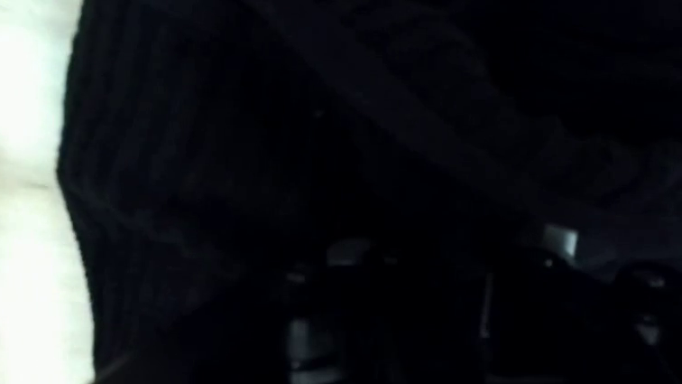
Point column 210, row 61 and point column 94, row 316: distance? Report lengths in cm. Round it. 7 cm
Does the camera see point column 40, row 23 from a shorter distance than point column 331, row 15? no
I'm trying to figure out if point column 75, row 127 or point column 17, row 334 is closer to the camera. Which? point column 75, row 127
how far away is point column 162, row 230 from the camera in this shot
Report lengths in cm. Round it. 15 cm
